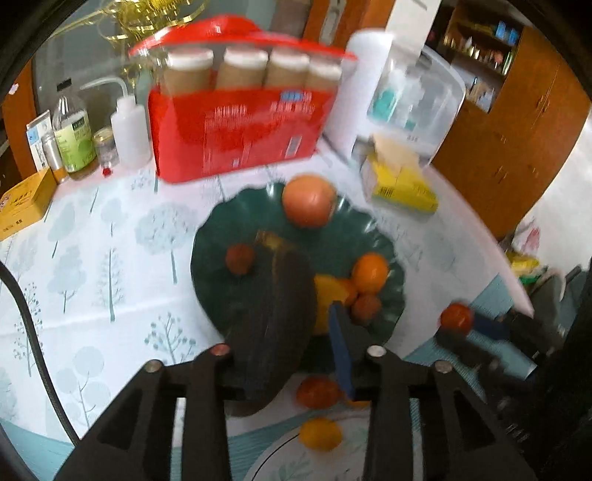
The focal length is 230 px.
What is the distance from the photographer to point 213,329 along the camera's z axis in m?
0.201

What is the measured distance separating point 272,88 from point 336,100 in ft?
0.659

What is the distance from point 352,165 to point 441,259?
25.3cm

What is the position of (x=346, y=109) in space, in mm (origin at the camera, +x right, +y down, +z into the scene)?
(97, -264, 358)

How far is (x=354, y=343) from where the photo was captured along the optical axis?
0.085 m

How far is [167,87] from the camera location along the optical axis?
173 millimetres

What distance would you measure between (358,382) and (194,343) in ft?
0.569

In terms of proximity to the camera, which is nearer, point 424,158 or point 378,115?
point 378,115

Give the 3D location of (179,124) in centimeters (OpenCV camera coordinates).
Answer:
(-13.7, -15.0, 21.5)

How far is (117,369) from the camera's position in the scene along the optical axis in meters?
0.147

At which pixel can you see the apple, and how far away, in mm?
(309, 200), 253 mm

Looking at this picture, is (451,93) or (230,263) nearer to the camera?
(230,263)

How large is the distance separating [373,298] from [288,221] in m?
0.145

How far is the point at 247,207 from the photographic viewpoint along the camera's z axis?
283mm

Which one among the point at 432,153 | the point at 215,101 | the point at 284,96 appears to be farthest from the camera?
the point at 432,153

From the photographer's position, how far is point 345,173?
1.353ft

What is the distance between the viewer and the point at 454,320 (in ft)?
0.394

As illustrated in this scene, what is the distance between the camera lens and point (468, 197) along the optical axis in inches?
53.69

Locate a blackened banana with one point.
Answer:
[274,322]
